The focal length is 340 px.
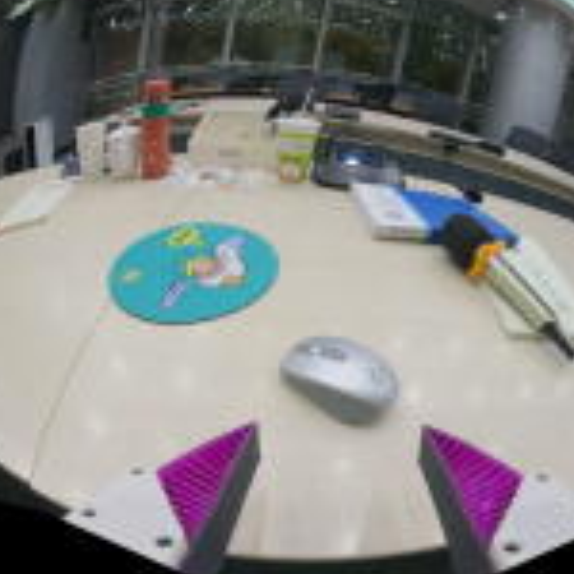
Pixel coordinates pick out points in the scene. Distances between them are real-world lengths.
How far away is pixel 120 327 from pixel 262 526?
0.781 ft

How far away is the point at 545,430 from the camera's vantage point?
0.751 feet

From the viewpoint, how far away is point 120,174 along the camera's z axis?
668 mm

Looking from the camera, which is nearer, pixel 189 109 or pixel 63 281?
pixel 63 281

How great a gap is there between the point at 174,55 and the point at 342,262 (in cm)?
540.1

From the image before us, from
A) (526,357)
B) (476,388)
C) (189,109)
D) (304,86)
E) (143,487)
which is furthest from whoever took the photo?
(304,86)

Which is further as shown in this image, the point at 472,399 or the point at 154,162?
the point at 154,162

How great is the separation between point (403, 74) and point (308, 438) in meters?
5.695

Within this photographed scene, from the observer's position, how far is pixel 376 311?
14.36 inches

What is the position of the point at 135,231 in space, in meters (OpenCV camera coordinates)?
(-0.239, -0.087, 0.481)

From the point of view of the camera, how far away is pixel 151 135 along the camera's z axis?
0.623 meters

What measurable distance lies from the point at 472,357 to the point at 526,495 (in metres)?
0.267

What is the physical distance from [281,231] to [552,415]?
1.435 ft

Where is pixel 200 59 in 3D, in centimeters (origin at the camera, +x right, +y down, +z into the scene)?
(-147.5, -346.4, 410.3)

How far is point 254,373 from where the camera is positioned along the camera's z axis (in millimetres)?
286

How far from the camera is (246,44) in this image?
402.2cm

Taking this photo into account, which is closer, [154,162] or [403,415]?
[403,415]

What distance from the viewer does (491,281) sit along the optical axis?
40.0 cm

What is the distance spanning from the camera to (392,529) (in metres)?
0.174

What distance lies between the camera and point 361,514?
0.608ft

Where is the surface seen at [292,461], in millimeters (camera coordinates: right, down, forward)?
(0, 125, 220)

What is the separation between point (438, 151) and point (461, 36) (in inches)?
174.03

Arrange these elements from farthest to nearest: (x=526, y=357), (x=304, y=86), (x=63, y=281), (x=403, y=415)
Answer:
(x=304, y=86) → (x=63, y=281) → (x=526, y=357) → (x=403, y=415)
